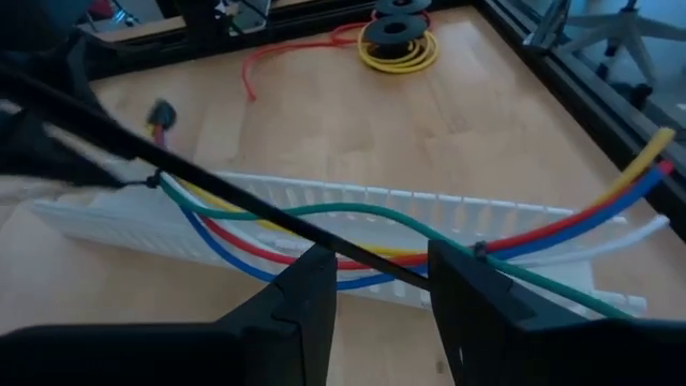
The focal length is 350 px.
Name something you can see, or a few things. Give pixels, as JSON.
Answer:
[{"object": "slotted white strip", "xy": [321, 219]}, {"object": "cables", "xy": [357, 208]}]

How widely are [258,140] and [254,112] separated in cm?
5.4

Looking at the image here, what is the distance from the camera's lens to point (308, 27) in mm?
477

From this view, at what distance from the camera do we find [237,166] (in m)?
0.33

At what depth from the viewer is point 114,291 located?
0.26 m

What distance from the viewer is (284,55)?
0.47 metres

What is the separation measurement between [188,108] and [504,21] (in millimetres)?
382

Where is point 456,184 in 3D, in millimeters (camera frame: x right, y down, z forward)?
(88, -8, 276)

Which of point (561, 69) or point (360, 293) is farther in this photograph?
point (561, 69)

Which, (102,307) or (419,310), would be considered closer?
(419,310)

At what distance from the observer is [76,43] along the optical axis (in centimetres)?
19.9

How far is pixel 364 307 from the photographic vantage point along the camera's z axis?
0.732ft

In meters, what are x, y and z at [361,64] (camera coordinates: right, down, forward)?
(0.021, -0.158, 0.424)

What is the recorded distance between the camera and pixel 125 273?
0.27 meters

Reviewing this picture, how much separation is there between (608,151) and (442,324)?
0.26m

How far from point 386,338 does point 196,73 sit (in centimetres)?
43.7

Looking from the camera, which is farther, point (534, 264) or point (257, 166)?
point (257, 166)

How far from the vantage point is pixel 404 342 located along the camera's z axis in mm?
204
